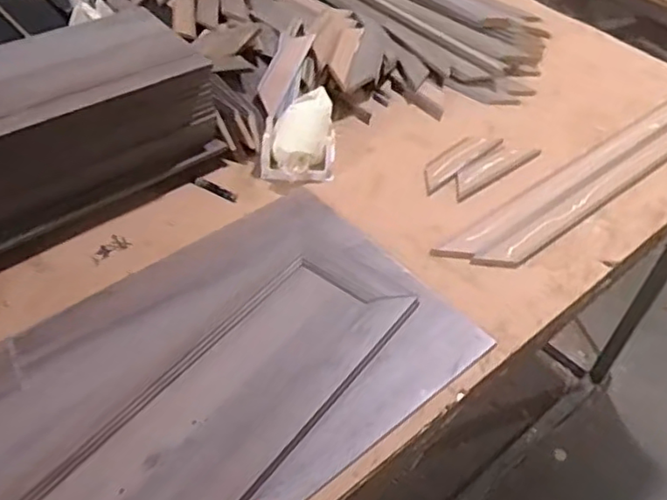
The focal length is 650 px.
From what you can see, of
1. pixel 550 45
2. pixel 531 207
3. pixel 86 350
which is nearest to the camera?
pixel 86 350

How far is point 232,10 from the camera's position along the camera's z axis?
4.112ft

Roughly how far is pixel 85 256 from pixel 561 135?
76.5 centimetres

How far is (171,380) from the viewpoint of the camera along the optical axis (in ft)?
2.301

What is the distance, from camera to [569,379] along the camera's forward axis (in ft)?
5.570

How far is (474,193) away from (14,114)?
616 millimetres

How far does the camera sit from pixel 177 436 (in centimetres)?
65.3

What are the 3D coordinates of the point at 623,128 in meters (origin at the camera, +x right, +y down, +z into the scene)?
(0.486, -0.203, 1.083)

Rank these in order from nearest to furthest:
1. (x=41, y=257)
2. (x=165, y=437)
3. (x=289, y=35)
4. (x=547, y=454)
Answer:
1. (x=165, y=437)
2. (x=41, y=257)
3. (x=289, y=35)
4. (x=547, y=454)

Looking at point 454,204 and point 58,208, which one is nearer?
point 58,208

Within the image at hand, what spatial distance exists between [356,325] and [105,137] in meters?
0.388

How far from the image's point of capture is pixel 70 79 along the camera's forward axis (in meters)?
0.782

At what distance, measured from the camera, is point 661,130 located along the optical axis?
3.517 feet

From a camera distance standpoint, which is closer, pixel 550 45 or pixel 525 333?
pixel 525 333

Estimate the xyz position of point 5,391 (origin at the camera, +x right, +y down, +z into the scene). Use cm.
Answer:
(-34.7, 15.0, 68.5)

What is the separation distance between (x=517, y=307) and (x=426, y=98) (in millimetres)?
462

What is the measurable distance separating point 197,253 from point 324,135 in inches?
10.38

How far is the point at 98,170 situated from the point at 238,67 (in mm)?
326

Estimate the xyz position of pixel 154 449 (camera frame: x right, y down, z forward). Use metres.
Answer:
(-0.178, 0.198, 0.642)

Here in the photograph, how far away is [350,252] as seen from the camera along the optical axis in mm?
845

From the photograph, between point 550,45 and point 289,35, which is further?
point 550,45

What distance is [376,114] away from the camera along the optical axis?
1092 millimetres

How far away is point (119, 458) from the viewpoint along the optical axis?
635 millimetres
